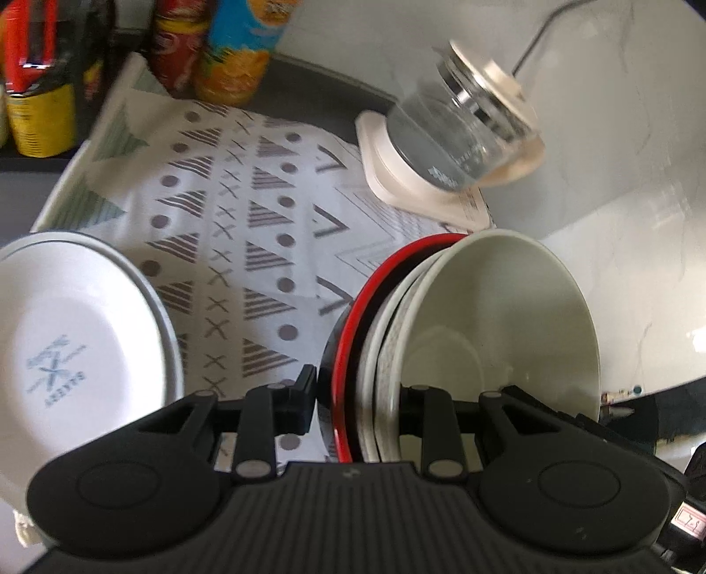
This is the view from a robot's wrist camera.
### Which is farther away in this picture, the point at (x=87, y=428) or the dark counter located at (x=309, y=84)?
The dark counter located at (x=309, y=84) is the farther one.

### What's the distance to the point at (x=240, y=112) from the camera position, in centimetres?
It's about 32.1 cm away.

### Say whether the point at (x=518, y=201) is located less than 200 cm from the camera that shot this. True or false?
True

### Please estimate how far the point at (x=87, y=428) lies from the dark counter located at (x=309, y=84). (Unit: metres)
The distance is about 0.448 m.

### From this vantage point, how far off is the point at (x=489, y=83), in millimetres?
About 250 mm.

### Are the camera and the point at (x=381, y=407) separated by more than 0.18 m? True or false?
False

